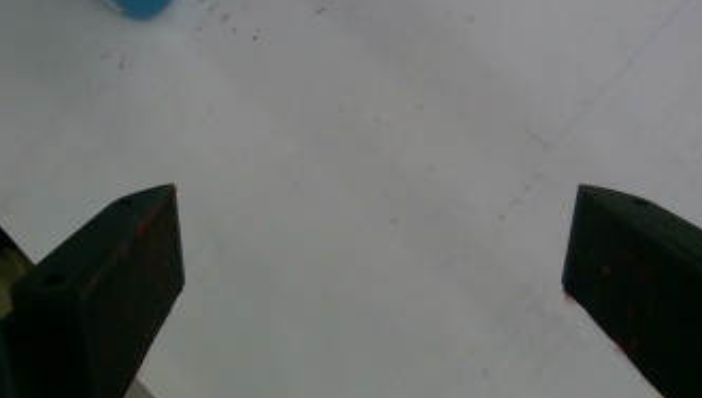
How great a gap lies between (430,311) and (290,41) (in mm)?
177

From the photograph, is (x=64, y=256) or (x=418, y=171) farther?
(x=418, y=171)

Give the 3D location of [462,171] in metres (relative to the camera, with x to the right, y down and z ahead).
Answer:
(0.063, -0.016, 0.263)

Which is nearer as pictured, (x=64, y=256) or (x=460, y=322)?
(x=64, y=256)

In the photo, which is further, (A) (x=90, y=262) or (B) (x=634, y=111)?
(B) (x=634, y=111)

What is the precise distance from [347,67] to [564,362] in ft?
0.67

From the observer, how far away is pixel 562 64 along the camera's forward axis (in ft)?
0.86

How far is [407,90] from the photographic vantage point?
26.7 centimetres

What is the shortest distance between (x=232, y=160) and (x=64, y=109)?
11.5cm

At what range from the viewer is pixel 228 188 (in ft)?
0.89

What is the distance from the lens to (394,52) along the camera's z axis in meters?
0.27

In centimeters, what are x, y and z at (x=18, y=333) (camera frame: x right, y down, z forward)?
(-4.5, 1.8, 6.1)

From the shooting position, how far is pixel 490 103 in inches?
10.40

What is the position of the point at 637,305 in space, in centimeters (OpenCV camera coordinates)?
(4.9, 1.8, 8.2)

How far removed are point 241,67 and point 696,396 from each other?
10.14 inches

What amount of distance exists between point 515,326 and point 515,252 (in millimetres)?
40

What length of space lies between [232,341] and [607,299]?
22.1cm

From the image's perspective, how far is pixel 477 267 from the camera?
260mm

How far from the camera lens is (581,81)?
262mm

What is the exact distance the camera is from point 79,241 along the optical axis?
7.2 cm

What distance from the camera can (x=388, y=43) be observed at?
0.883 ft
